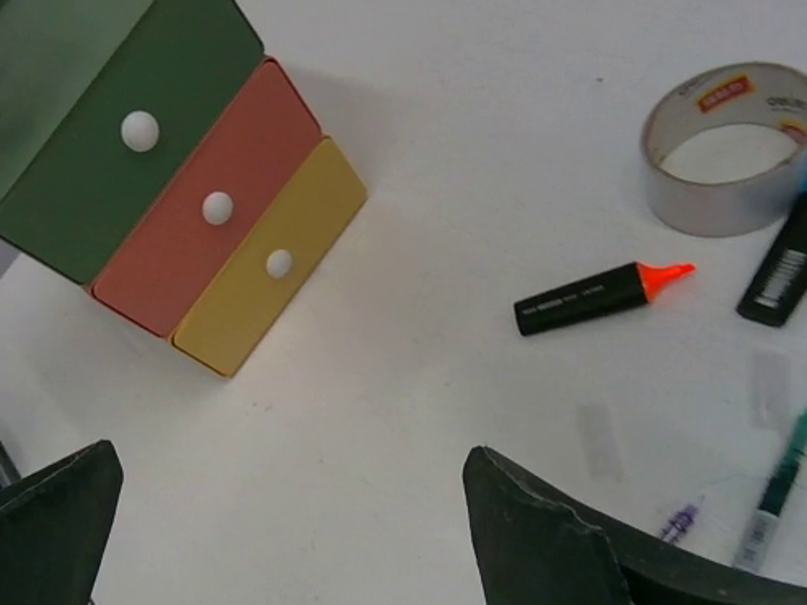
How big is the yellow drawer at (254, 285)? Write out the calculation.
Physical span ≈ 18.2 cm
Opposite edges: (198, 359), (348, 164)
Span in the image = sqrt((348 - 198)^2 + (359 - 164)^2) = 246 px
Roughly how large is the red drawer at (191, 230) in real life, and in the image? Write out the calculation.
Physical span ≈ 18.4 cm
Opposite edges: (126, 317), (297, 93)
Span in the image = sqrt((297 - 126)^2 + (317 - 93)^2) = 282 px
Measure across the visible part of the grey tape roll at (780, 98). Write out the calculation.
Physical span ≈ 9.4 cm
Opposite edges: (733, 66), (733, 234)
Span in the image = 234 - 66 = 168 px
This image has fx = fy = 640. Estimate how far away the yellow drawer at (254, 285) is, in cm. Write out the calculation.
Depth = focal length * physical span / span in the image = 640 * 18.2 / 246 = 47.3 cm
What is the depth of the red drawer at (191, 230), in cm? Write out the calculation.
Depth = focal length * physical span / span in the image = 640 * 18.4 / 282 = 41.8 cm
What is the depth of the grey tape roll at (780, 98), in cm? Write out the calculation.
Depth = focal length * physical span / span in the image = 640 * 9.4 / 168 = 35.8 cm
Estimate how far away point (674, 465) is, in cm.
33.0
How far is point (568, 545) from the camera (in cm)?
9.1
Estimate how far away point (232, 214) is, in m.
0.431
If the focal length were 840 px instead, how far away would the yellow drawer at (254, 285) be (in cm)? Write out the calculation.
Depth = focal length * physical span / span in the image = 840 * 18.2 / 246 = 62.1 cm
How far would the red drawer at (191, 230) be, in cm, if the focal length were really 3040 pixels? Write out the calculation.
Depth = focal length * physical span / span in the image = 3040 * 18.4 / 282 = 198.4 cm
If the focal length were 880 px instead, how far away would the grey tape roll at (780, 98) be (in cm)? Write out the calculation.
Depth = focal length * physical span / span in the image = 880 * 9.4 / 168 = 49.2 cm
